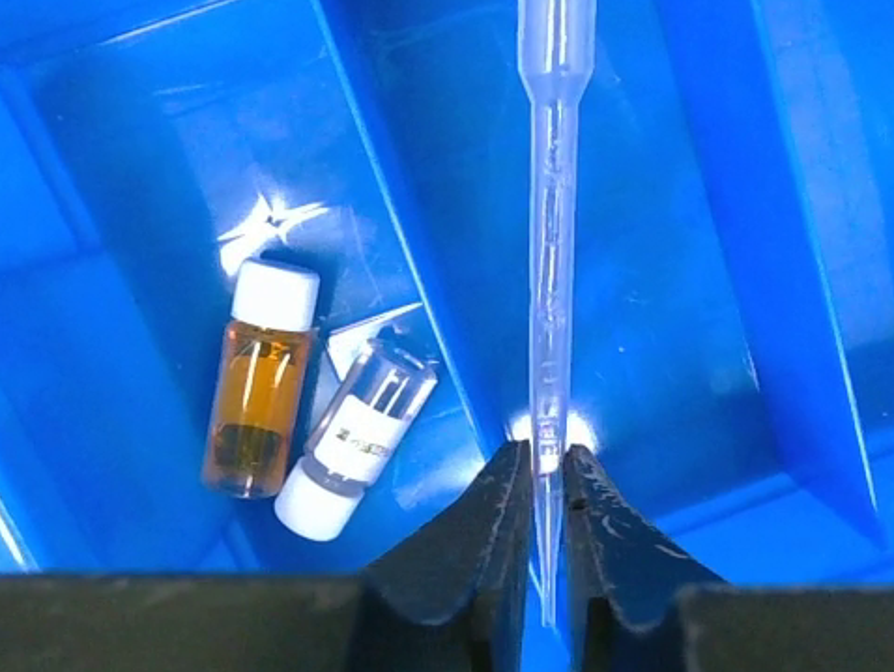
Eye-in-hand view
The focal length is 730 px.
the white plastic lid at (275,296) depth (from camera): 184 mm
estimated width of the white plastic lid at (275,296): 20 mm
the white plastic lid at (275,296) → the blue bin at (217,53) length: 65 mm
